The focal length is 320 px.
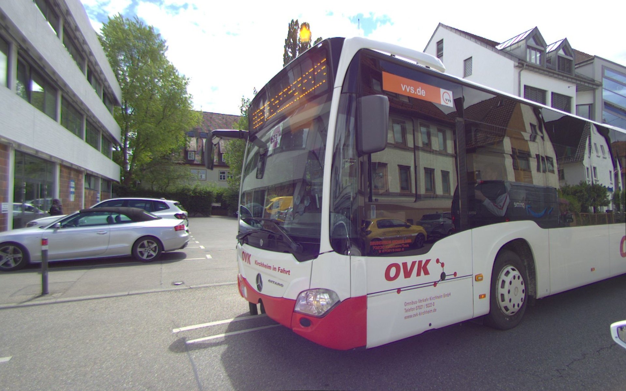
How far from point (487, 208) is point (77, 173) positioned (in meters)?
23.9

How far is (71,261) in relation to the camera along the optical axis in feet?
26.5

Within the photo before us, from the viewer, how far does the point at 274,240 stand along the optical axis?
4.62 meters

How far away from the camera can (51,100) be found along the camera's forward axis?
16316mm

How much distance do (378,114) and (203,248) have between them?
8.55 meters

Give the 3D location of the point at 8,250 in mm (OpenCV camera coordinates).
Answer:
(-6868, 1139, 7176)

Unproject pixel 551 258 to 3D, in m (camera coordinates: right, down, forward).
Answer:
(3.25, 0.80, 4.42)

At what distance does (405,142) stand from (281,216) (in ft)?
7.10

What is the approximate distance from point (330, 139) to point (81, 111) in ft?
78.0

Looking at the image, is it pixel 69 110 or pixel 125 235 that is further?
pixel 69 110

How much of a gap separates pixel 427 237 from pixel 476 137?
143 cm

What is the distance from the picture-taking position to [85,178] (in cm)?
2350

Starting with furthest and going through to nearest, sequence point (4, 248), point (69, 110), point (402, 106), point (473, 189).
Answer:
point (69, 110) > point (4, 248) > point (473, 189) > point (402, 106)

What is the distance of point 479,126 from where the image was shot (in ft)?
12.2

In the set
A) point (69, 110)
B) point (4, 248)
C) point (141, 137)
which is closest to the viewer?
point (4, 248)

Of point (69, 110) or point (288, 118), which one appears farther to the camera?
point (69, 110)

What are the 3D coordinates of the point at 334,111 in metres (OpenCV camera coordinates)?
(0.21, -0.96, 3.70)

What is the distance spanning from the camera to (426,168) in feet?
12.2

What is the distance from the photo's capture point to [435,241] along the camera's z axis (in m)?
3.18

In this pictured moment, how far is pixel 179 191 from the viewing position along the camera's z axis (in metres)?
37.6

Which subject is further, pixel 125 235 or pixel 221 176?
pixel 221 176

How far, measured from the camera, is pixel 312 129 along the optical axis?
3.89 meters

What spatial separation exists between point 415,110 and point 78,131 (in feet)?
81.2
